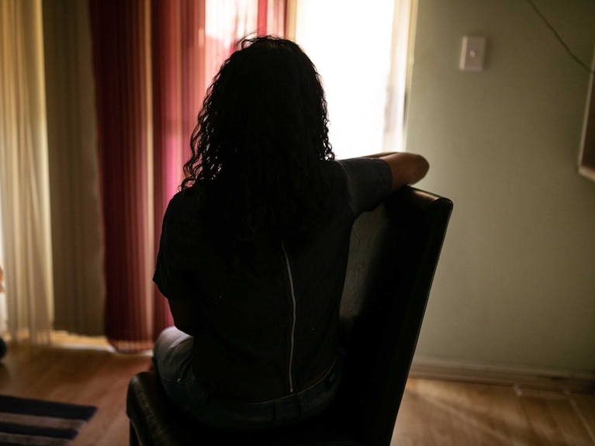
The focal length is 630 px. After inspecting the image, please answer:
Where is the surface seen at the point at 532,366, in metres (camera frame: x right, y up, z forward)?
(0.87, -0.53, 2.34)

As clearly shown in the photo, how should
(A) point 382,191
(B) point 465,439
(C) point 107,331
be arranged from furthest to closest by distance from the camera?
(C) point 107,331, (B) point 465,439, (A) point 382,191

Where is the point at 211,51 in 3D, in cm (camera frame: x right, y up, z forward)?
(-30, 60, 217)

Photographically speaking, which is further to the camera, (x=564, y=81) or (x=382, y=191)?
(x=564, y=81)

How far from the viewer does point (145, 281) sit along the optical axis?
2407mm

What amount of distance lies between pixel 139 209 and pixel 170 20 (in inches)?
27.1

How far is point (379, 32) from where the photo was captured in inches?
84.3

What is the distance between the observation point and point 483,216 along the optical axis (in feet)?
7.29

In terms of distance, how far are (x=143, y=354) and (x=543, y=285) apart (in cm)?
154

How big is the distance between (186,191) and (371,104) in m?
1.24

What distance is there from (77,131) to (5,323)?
0.88 metres

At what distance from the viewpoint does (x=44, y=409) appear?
2.08 m

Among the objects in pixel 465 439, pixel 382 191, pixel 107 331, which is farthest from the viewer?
pixel 107 331

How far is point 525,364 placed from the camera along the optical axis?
234cm

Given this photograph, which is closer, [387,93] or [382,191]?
[382,191]

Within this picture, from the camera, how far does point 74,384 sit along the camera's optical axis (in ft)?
7.39

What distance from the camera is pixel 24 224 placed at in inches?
94.2

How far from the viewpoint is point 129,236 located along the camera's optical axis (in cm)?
235

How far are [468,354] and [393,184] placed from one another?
1338 millimetres

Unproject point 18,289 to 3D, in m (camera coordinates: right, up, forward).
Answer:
(-1.11, -0.27, 2.48)

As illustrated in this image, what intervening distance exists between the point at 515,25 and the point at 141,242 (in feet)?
4.97

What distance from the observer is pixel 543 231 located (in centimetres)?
222
